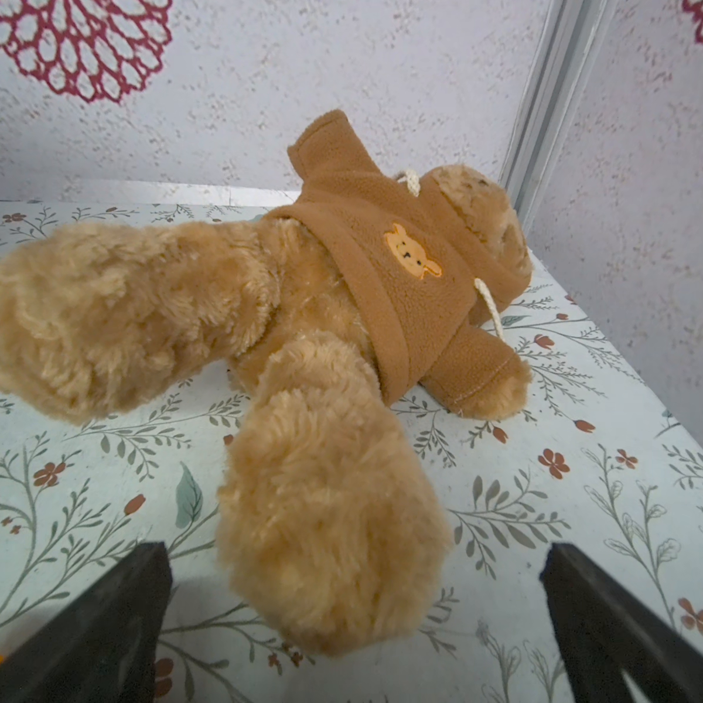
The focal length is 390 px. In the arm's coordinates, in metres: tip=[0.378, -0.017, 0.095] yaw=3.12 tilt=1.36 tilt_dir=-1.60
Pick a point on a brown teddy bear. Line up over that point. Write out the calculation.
Brown teddy bear: pixel (328, 294)
Going straight down, the gripper lands at: (359, 568)
Error right in the picture ~ -0.017 m
Error up in the picture ~ 0.122 m
Picture right, in the arm's axes = (cos(yaw), sin(yaw)) = (cos(3.12), sin(3.12)) = (-1.000, 0.022)
Picture up, in the arm's axes = (-sin(yaw), cos(yaw)) = (-0.022, -1.000)
Move = error right * picture right + error up * picture up = -0.017 * (-1.000, 0.022) + 0.122 * (-0.022, -1.000) = (0.014, -0.122) m
New position = tip + move = (0.378, -0.017) + (0.014, -0.122) = (0.392, -0.139) m
Length of the move = sqrt(0.014**2 + (-0.122)**2) = 0.123 m
Lined up already (within 0.02 m)? 0.123 >= 0.02, so no
